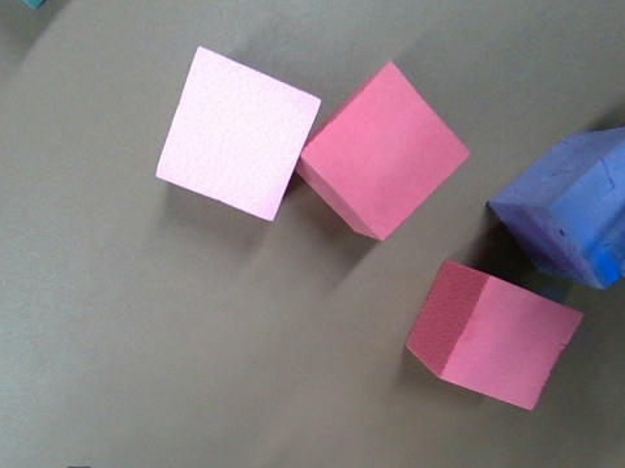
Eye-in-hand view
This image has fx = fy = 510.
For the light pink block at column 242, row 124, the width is 2.3 inches.
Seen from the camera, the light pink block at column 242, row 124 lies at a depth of 9.0 inches.
